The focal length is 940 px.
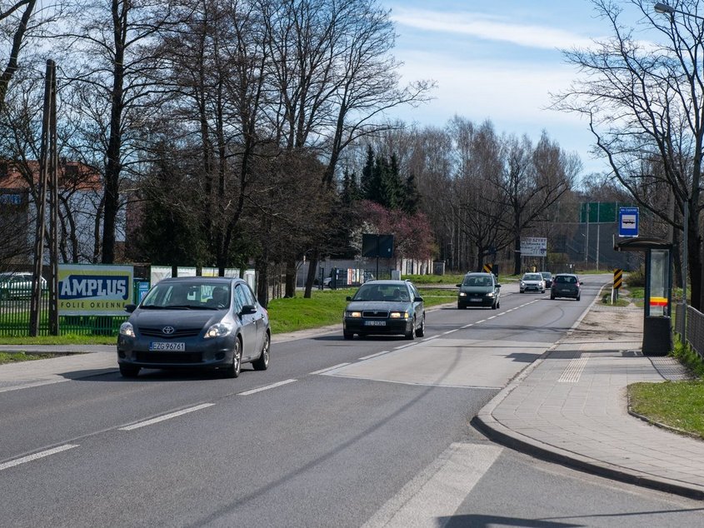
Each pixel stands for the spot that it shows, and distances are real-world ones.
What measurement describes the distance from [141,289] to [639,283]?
5970cm

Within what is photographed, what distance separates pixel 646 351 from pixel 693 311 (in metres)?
1.34

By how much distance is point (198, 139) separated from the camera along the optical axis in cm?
3053

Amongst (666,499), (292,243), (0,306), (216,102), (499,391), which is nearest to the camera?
(666,499)

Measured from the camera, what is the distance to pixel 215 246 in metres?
33.9

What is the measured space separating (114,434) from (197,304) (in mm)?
6081

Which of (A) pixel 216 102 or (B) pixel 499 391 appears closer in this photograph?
(B) pixel 499 391

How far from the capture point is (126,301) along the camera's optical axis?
2524 centimetres

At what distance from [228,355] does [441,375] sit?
3.88 metres

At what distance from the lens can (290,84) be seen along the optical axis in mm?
41180

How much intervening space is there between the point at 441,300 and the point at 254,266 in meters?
16.4

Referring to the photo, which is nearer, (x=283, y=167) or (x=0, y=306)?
(x=0, y=306)

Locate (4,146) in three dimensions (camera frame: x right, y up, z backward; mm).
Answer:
(-11204, 3803, -30630)

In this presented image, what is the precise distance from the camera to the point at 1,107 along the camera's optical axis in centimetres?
2597

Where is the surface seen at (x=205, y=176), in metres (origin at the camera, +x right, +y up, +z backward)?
(-4.76, 2.83, -30.72)

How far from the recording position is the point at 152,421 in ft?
32.7

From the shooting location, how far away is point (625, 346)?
23.1m

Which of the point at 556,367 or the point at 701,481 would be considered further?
the point at 556,367

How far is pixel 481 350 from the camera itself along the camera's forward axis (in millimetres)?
22073

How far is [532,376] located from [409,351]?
5.68 metres

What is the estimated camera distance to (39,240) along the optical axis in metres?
22.5

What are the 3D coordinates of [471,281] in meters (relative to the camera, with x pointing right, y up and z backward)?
(6.10, -0.91, -47.87)

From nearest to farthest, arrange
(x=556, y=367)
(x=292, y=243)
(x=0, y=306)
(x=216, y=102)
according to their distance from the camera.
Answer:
(x=556, y=367), (x=0, y=306), (x=216, y=102), (x=292, y=243)
